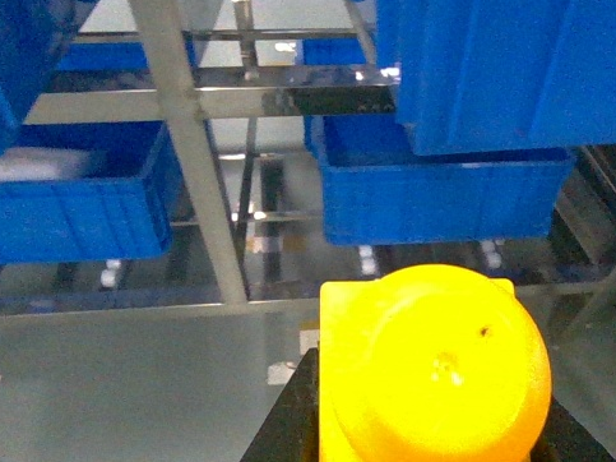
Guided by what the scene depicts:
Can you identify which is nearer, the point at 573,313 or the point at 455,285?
the point at 455,285

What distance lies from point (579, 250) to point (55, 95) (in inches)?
34.33

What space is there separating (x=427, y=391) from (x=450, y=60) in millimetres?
338

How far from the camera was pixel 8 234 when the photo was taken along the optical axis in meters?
0.880

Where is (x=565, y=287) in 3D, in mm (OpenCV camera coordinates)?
(447, 99, 857)

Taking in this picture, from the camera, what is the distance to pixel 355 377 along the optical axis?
0.065 metres

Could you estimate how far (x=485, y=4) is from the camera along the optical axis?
33.1 centimetres

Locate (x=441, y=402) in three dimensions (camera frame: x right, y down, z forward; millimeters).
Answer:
(16, 21, 60)

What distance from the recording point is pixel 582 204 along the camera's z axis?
38.45 inches

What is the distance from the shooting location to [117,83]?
1.751 ft

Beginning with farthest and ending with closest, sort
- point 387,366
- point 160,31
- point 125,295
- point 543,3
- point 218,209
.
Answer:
1. point 125,295
2. point 218,209
3. point 160,31
4. point 543,3
5. point 387,366

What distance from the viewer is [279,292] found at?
0.862 meters

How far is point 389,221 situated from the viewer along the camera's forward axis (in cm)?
88.1

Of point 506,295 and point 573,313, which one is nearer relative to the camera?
point 506,295

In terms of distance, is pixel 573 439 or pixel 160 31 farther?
pixel 160 31

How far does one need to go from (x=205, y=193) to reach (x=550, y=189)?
0.571 meters

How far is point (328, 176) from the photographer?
82.8 centimetres

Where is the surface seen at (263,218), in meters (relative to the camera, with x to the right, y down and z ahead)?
(-0.093, -0.024, 1.091)

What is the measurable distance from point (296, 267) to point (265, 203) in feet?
0.712

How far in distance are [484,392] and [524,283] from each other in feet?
2.852

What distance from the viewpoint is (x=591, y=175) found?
1.004m

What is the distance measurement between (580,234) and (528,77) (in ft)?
2.223

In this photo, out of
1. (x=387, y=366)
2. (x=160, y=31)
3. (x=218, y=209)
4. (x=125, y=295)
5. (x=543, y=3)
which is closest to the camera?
(x=387, y=366)
